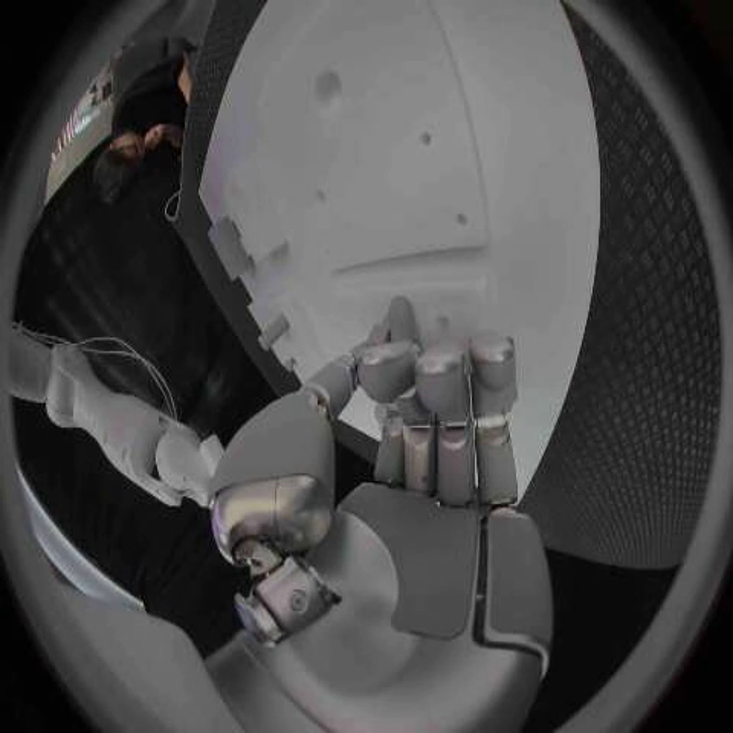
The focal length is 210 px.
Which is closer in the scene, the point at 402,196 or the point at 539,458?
the point at 402,196

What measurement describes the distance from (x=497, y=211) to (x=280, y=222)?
157 millimetres

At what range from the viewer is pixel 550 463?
0.432ft

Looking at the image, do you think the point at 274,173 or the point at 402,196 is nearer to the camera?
the point at 402,196

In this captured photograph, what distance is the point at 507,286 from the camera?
0.09 meters

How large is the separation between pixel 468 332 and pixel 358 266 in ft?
0.26

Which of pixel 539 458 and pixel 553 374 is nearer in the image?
pixel 553 374

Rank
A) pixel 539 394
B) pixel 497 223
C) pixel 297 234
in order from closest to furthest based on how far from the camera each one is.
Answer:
pixel 497 223
pixel 539 394
pixel 297 234

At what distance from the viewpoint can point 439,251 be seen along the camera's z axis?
9.8cm

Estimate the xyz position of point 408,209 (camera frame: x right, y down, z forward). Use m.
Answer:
(0.018, -0.059, 0.088)

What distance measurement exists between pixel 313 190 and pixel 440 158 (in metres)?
0.08

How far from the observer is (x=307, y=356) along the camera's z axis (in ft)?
0.85

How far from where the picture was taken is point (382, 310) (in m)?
0.14

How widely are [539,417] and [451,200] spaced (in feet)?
0.41

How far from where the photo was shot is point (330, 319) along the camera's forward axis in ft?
0.62

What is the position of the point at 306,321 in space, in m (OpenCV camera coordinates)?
(-0.066, -0.038, 0.213)

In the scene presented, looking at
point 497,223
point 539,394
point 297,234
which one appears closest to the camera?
point 497,223

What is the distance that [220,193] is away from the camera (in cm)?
17.5

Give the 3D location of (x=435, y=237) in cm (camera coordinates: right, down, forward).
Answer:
(3.1, -4.8, 8.8)

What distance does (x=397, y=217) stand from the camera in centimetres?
9.3

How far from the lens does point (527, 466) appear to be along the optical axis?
0.490ft

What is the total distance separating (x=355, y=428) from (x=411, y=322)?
0.929ft

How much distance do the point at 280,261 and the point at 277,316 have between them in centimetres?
6.9
